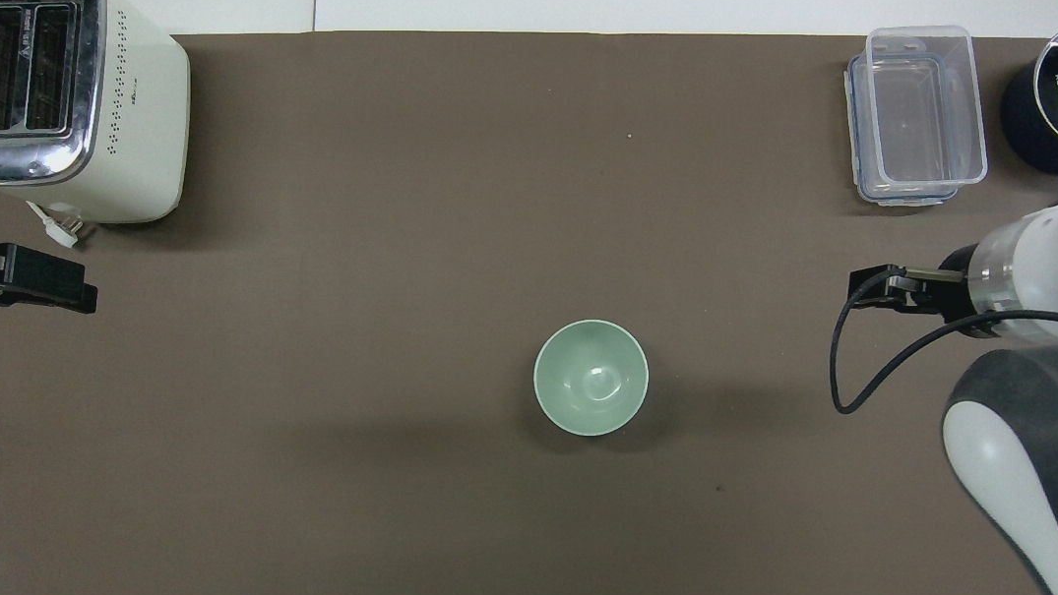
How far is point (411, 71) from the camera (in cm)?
89.3
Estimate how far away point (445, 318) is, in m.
0.856
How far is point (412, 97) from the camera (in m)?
0.889
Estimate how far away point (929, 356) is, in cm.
84.5
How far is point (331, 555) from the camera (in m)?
0.819
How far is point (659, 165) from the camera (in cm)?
88.1
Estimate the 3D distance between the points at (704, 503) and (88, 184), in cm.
78.8
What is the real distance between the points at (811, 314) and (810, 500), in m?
0.232
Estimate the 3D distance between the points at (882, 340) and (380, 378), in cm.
63.5
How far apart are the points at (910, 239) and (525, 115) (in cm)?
52.8
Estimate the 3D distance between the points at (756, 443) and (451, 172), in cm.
52.4
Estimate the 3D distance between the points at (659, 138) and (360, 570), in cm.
66.2
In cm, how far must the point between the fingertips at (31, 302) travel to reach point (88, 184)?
28.1
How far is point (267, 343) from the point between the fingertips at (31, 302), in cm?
33.9
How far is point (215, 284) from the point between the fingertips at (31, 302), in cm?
35.1
